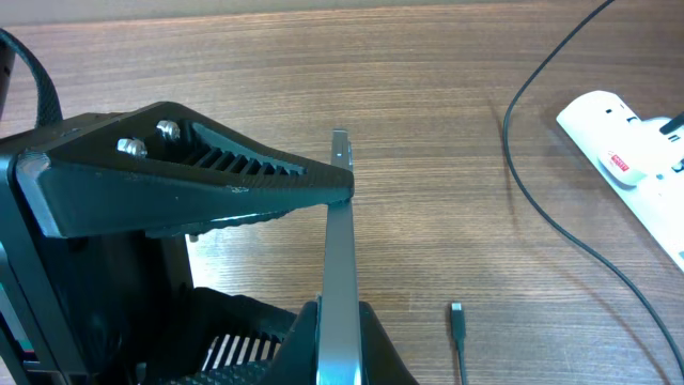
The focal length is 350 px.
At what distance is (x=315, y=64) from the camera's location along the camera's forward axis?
1.446 feet

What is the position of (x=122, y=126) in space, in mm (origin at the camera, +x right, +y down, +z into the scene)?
(-63, -19, 100)

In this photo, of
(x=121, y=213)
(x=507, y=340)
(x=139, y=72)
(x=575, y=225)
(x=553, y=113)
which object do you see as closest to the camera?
(x=121, y=213)

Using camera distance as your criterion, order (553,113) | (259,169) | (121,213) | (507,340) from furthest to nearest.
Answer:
(553,113) > (507,340) > (259,169) > (121,213)

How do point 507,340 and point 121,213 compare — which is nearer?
point 121,213

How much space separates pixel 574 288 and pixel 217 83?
1.484 feet

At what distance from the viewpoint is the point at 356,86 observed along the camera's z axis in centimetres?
42.5

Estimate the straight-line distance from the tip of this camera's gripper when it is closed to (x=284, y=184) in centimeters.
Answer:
4.2

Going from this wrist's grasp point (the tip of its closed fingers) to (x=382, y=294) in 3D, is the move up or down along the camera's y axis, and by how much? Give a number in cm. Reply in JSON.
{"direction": "down", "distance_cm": 6.3}

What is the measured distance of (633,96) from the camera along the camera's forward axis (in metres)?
0.402

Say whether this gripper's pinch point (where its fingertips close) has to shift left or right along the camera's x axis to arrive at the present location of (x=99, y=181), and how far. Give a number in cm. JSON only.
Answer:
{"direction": "left", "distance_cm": 5.7}

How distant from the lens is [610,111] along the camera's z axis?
0.364 m

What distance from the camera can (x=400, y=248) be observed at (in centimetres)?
34.6

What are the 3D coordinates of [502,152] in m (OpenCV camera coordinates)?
(0.181, -0.043, 0.381)

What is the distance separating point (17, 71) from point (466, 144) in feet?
1.937

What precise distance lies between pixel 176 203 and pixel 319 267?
0.853ft

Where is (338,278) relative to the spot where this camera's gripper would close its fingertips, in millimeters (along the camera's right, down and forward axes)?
(0, -14, -12)

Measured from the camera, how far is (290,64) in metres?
0.443

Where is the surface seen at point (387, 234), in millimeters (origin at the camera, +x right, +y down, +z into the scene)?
(49, 44, 351)

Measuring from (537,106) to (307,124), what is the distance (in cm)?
27.0

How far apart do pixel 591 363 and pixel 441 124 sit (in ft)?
0.877

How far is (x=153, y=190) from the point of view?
88 millimetres

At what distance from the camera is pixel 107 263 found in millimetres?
110

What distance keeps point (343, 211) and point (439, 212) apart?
0.270 meters

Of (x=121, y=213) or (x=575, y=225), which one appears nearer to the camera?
(x=121, y=213)

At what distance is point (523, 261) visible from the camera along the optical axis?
0.335 meters

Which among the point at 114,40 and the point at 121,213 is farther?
the point at 114,40
